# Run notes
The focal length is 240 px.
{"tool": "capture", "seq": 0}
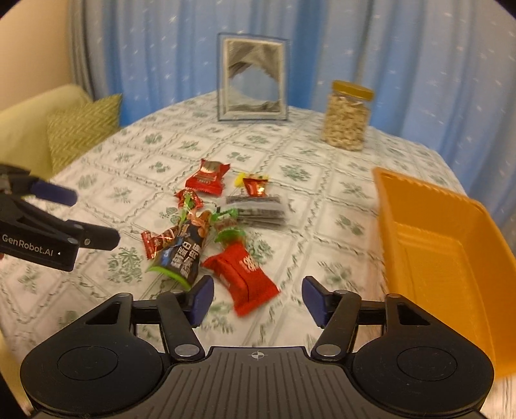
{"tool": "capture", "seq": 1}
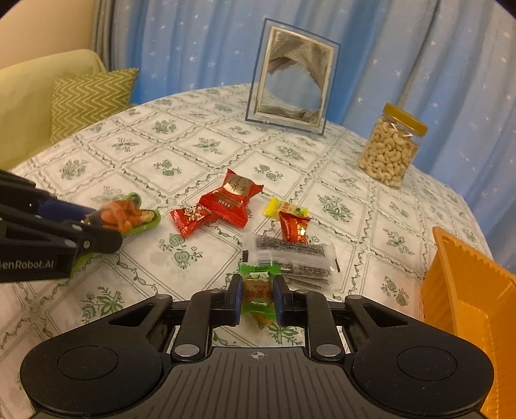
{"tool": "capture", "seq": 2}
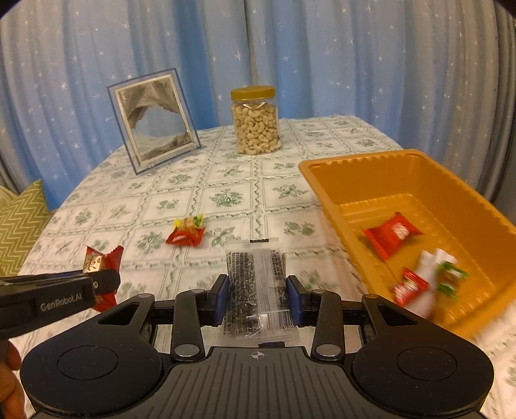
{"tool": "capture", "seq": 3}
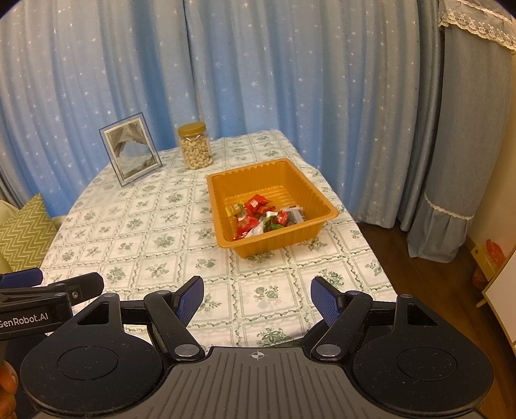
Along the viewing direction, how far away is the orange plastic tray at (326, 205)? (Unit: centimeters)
Approximately 43.4 centimeters.
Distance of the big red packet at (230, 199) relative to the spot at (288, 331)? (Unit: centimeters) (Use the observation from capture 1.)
I get 13.0 centimeters.
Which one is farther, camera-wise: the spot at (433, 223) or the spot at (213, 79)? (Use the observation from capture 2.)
The spot at (213, 79) is further.
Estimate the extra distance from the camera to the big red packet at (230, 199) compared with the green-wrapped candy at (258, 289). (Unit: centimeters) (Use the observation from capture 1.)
Looks like 10.1 centimeters.
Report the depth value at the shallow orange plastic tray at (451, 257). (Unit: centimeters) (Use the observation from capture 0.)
Approximately 25.6 centimeters.
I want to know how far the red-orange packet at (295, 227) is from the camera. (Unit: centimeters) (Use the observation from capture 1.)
Somewhere near 22.4 centimeters.
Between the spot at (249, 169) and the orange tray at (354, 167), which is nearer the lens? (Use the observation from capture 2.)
the orange tray at (354, 167)
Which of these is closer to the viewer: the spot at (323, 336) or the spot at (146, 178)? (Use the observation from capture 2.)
It looks like the spot at (323, 336) is nearer.
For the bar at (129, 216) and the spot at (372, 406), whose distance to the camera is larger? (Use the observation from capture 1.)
the bar at (129, 216)
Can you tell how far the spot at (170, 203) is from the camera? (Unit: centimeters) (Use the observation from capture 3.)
62.2 centimeters from the camera.
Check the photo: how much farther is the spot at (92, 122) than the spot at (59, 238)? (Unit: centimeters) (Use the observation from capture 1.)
Estimated 59.7 centimeters.
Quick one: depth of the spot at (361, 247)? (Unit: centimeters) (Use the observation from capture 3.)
The camera is 42.2 centimeters from the spot at (361, 247).
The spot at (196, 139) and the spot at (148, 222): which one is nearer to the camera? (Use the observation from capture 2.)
Should be the spot at (148, 222).
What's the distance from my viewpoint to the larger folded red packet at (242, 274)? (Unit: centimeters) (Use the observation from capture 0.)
The larger folded red packet at (242, 274) sits about 19.8 centimeters away.
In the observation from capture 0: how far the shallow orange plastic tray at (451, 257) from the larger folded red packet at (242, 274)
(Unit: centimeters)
The distance is about 29.2 centimeters.
